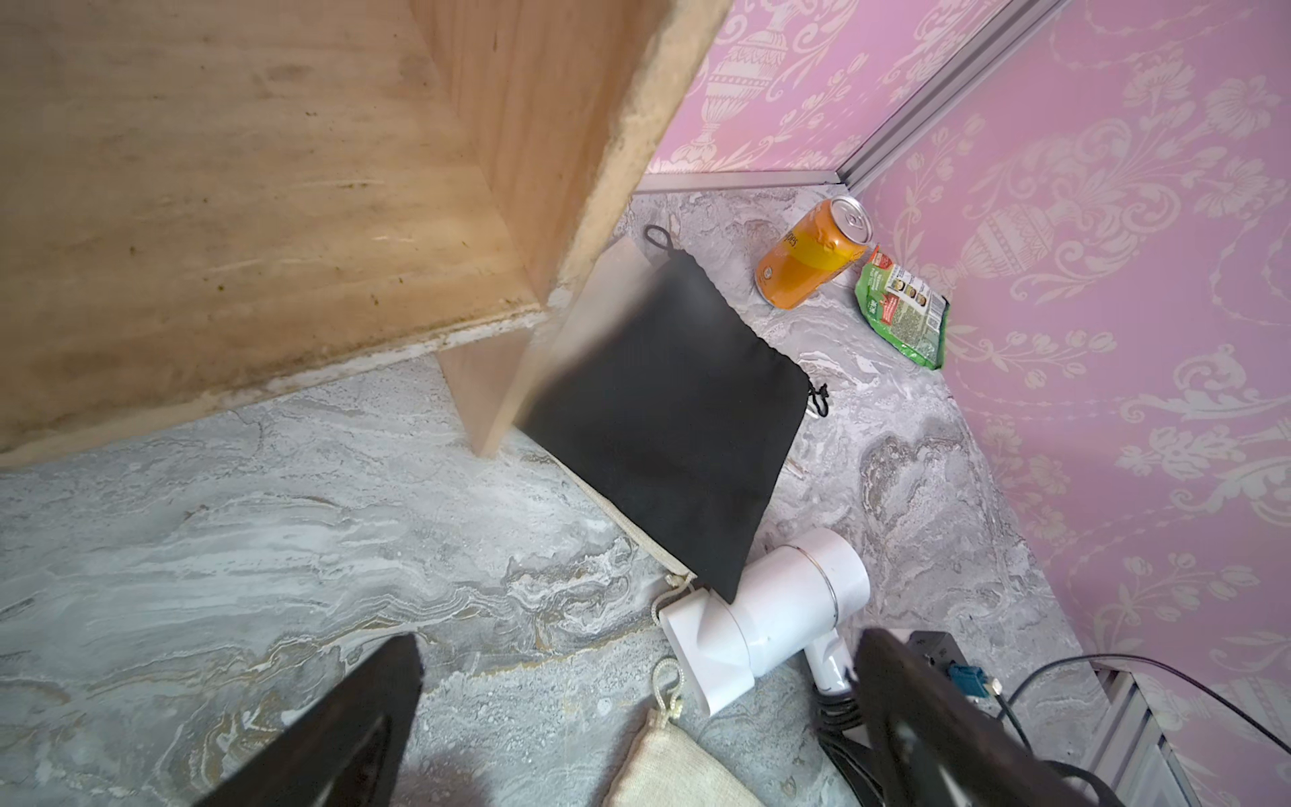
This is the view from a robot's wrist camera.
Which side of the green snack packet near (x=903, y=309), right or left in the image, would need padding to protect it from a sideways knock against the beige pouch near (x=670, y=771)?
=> left
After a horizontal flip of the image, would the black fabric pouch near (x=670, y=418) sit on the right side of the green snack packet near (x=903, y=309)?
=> yes
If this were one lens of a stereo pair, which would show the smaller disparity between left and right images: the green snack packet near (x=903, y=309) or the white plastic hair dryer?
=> the green snack packet
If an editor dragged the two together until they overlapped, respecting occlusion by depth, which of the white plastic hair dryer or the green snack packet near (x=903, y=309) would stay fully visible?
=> the white plastic hair dryer
